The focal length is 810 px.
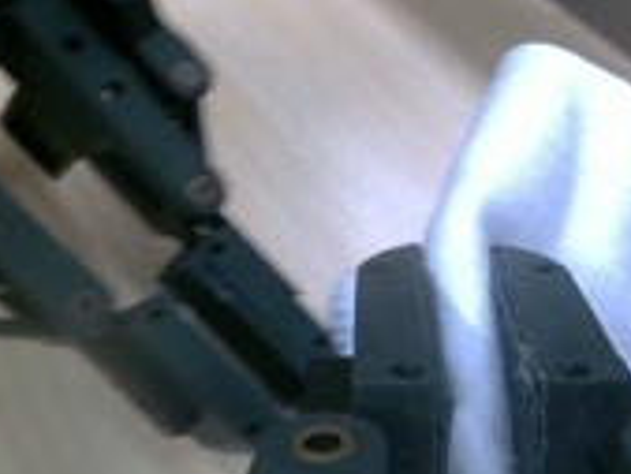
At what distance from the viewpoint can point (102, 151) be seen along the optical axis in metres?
0.161

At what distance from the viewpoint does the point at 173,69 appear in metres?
0.158

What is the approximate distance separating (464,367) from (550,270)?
1.6 cm

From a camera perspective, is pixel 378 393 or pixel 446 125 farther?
pixel 446 125

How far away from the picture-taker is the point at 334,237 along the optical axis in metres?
0.193

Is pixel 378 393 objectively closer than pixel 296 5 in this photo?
Yes

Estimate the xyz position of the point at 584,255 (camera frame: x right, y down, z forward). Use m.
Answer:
(0.033, 0.002, 0.098)

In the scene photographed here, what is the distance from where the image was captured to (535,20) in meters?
0.213

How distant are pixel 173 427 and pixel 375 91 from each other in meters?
0.106

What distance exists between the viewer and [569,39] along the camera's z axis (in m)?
0.206

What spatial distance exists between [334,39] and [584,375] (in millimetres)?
171

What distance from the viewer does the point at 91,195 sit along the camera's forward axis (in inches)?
8.69

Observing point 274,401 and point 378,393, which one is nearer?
point 378,393

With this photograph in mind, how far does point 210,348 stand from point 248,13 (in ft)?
0.438

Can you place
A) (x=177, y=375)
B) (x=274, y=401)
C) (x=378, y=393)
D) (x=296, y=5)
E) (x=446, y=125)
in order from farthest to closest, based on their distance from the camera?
(x=296, y=5)
(x=446, y=125)
(x=274, y=401)
(x=177, y=375)
(x=378, y=393)

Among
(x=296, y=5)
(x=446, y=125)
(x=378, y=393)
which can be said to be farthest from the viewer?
(x=296, y=5)

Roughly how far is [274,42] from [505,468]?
6.93 inches

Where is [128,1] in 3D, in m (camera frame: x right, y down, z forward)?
(-0.034, -0.043, 0.154)

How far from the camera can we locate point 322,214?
0.198 m

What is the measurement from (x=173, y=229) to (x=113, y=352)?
2.9 centimetres

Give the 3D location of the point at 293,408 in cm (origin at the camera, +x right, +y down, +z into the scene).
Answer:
(-0.4, 3.5, 16.2)

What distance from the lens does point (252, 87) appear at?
228mm

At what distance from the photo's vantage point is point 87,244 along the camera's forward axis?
212mm
